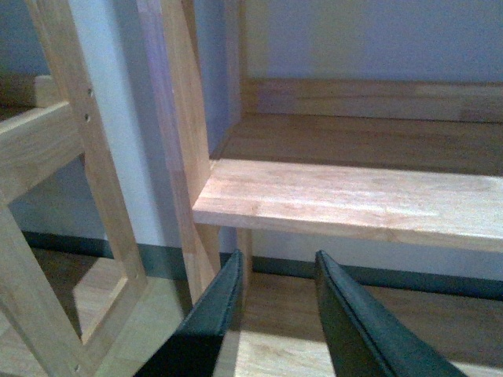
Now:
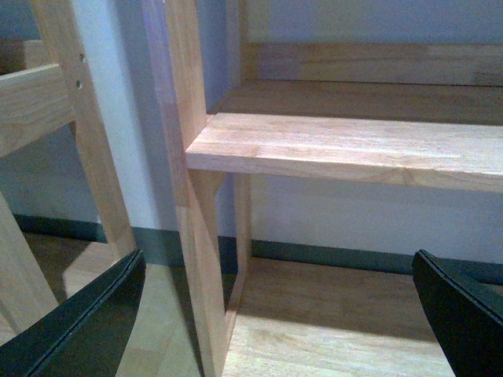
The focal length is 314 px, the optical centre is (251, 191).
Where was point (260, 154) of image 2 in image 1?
[259, 212]
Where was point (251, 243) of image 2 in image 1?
[252, 259]
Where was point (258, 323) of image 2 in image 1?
[259, 339]
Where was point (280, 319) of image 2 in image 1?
[280, 334]
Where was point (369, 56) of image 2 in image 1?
[362, 94]
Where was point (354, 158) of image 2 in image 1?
[343, 217]
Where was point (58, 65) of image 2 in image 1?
[68, 103]
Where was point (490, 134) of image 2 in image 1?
[468, 186]
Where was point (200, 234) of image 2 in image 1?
[205, 273]
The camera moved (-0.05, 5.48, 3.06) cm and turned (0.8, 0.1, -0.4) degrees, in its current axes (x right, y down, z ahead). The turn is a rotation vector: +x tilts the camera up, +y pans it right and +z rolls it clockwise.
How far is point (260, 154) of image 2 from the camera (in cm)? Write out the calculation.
Same point in image 1: (259, 212)
Lens distortion: small
Without the rotation = (259, 212) rotated by (-0.8, -0.1, 0.4) degrees = (258, 216)
Parallax in y = 216 - 154 = 62 px
Pixels from centre = 216 - 191 = 25 px
Depth = (focal length * move down - pixels from centre * move ahead) / parallax = (314 * 5.48 - 25 * 3.06) / 62 = (1720.72 - 76.5) / 62 = 1644.22 / 62 = 26.5 cm
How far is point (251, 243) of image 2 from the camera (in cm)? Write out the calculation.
Same point in image 1: (252, 259)
Lens distortion: small
Without the rotation = (252, 259) rotated by (-0.8, -0.1, 0.4) degrees = (251, 264)
Parallax in y = 264 - 243 = 21 px
Pixels from centre = 264 - 191 = 73 px
Depth = (focal length * move down - pixels from centre * move ahead) / parallax = (314 * 5.48 - 73 * 3.06) / 21 = (1720.72 - 223.38) / 21 = 1497.34 / 21 = 71.3 cm
